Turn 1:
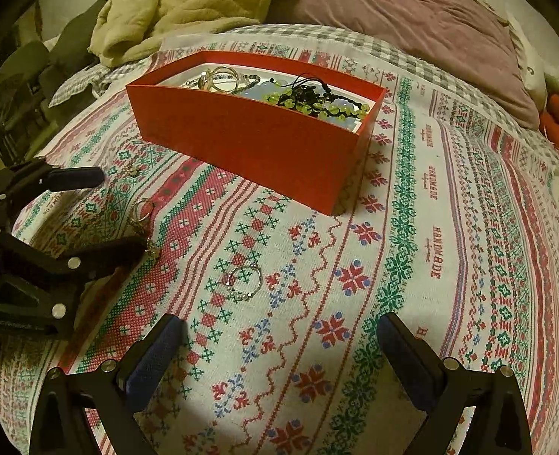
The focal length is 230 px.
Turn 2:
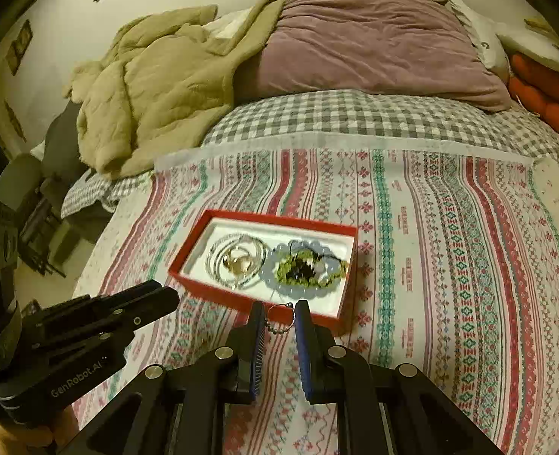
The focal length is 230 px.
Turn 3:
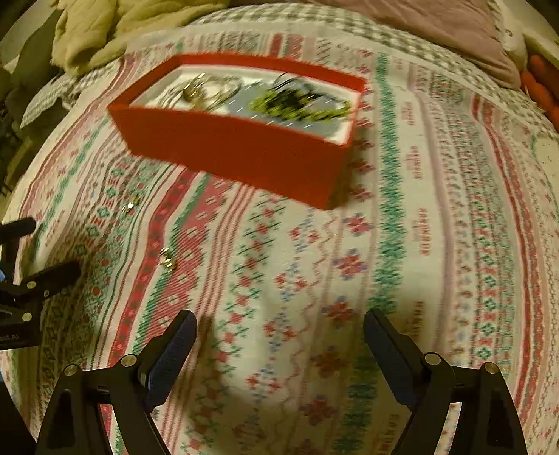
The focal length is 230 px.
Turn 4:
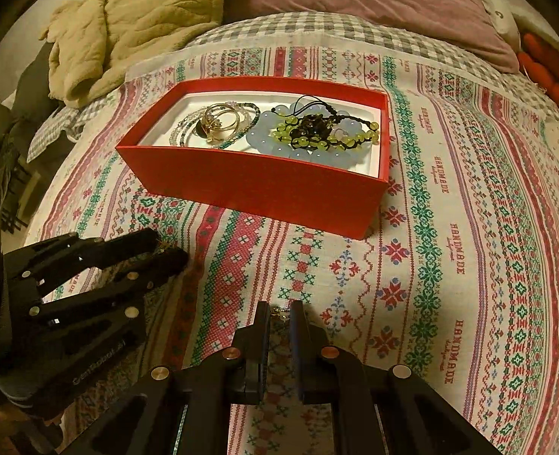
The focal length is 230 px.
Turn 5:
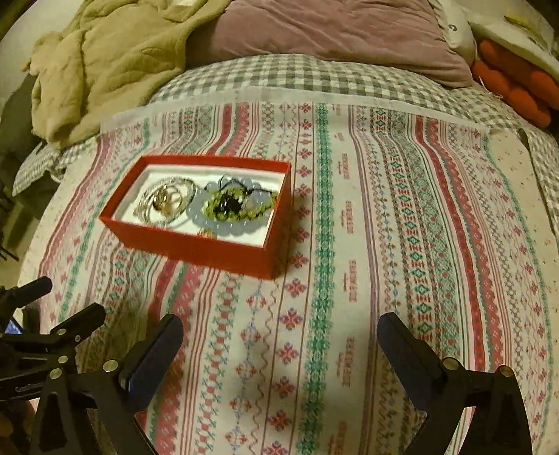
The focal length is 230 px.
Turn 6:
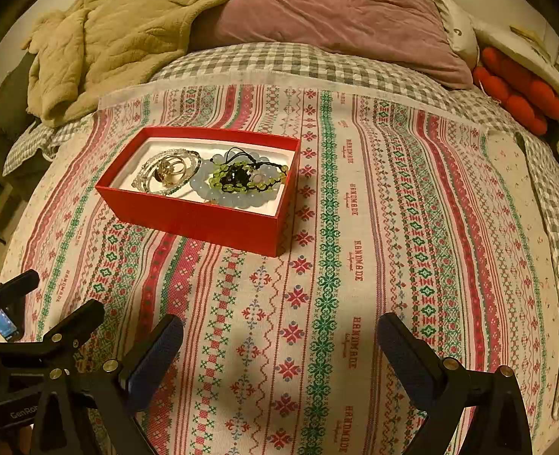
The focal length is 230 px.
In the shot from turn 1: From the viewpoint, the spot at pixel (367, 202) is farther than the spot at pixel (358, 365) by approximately 55 mm.
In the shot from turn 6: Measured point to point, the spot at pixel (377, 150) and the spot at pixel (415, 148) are 69 mm apart.
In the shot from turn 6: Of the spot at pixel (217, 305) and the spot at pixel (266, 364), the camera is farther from the spot at pixel (217, 305).
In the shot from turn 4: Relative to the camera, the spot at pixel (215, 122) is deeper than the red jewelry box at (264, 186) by 21 mm.
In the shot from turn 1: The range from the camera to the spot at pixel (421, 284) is 108 mm.
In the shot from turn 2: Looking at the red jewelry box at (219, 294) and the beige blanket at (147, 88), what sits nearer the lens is the red jewelry box.
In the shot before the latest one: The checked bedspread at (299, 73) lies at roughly 364 mm from the camera.
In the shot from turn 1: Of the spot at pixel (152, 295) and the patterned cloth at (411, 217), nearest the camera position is the spot at pixel (152, 295).
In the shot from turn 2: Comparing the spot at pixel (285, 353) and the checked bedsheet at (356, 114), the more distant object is the checked bedsheet at (356, 114).
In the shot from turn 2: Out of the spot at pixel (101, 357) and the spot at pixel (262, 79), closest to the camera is the spot at pixel (101, 357).
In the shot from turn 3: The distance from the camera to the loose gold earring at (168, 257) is 136 mm.
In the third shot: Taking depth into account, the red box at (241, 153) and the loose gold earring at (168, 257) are 79 mm apart.
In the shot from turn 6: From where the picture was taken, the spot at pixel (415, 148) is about 275 mm away.
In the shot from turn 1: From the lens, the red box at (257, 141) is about 122 mm away.
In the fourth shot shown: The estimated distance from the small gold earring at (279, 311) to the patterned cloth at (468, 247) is 140 mm.
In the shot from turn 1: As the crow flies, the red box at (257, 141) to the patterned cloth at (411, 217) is 108 mm.
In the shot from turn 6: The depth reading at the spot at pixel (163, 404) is 125 mm.
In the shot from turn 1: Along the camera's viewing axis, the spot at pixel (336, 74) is 148 mm out.
